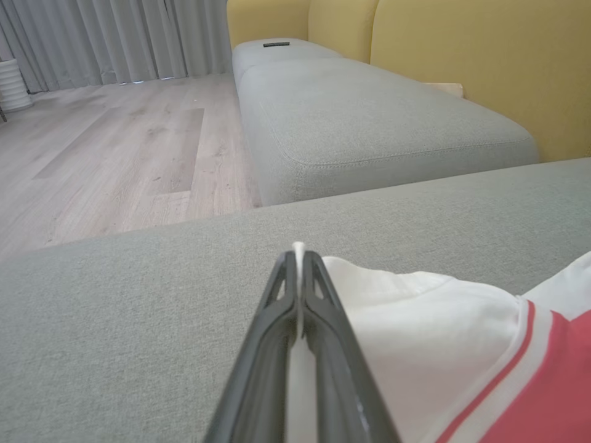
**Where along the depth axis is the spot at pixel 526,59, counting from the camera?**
approximately 661 mm

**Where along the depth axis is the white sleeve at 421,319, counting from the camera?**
approximately 134 mm

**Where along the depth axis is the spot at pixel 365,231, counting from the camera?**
approximately 285 mm

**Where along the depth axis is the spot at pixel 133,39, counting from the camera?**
approximately 3003 mm

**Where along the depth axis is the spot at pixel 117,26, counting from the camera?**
approximately 2920 mm

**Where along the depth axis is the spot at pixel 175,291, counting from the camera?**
approximately 235 mm

